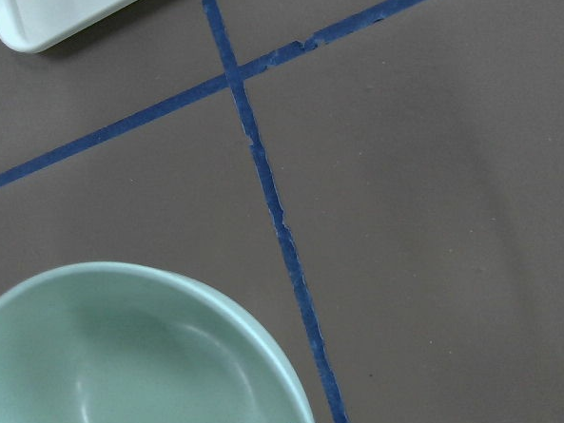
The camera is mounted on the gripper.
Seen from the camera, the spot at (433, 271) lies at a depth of 10.6 in.
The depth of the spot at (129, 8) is 12.6 in.
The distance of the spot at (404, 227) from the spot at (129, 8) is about 9.8 in.
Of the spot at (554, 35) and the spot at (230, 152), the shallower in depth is the spot at (554, 35).
